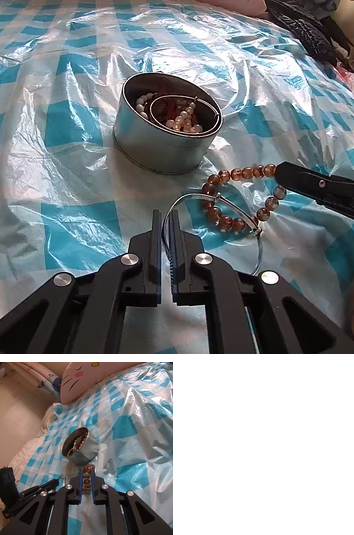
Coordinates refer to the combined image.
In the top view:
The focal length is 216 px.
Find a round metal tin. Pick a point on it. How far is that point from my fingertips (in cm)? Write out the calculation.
Where the fingertips would meet: at (160, 218), depth: about 13.1 cm
Round metal tin: at (168, 148), depth: about 17.1 cm
Forward = object depth - fingertip depth = 17.1 - 13.1 = 4.0 cm
Right of the fingertips: about 0.7 cm
Down from the fingertips: about -4.6 cm
Straight-line distance = sqrt(forward^2 + right^2 + down^2) = sqrt(4.0^2 + 0.7^2 + (-4.6)^2) = 6.1 cm
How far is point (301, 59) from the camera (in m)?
0.607
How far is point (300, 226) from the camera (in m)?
0.163
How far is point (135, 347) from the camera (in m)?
0.084
